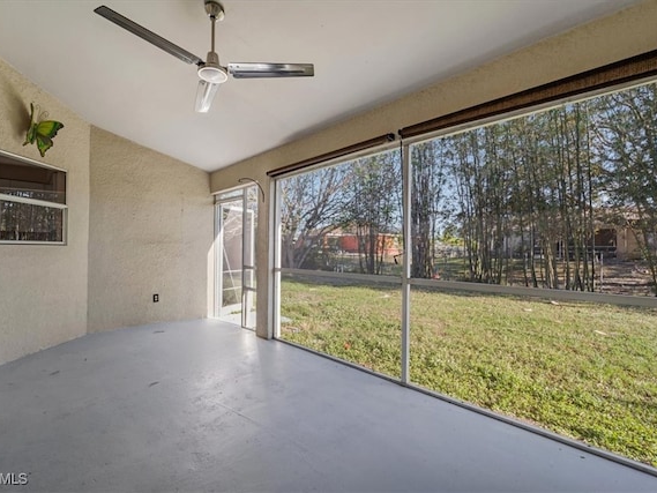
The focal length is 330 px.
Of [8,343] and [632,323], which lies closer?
[632,323]

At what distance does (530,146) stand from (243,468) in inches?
111

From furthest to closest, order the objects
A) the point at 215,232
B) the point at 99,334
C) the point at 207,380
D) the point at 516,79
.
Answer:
the point at 215,232 > the point at 99,334 > the point at 207,380 > the point at 516,79

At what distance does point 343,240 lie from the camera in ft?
12.2

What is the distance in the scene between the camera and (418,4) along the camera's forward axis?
1.88 m

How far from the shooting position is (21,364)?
3178 millimetres

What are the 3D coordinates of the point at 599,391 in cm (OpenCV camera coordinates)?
(207, 111, 259)

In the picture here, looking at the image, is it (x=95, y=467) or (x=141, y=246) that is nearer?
(x=95, y=467)

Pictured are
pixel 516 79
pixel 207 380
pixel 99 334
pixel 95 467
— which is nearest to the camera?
pixel 95 467

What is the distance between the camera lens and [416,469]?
1818mm

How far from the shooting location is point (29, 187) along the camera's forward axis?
352 cm

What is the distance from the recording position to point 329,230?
3.93 metres

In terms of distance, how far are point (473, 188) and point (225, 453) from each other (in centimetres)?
261

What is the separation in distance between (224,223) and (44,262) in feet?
8.24

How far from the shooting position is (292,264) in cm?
428

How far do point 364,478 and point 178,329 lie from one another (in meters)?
3.75

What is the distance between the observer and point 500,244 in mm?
2511

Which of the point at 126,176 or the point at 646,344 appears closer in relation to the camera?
the point at 646,344

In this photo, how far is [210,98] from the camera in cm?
236

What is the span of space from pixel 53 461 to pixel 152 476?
61 centimetres

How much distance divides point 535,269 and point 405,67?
1714 mm

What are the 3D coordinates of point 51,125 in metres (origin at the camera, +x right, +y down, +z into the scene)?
(-2.96, -1.30, 3.41)

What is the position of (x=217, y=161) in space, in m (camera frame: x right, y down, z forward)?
(-1.71, -1.31, 4.98)
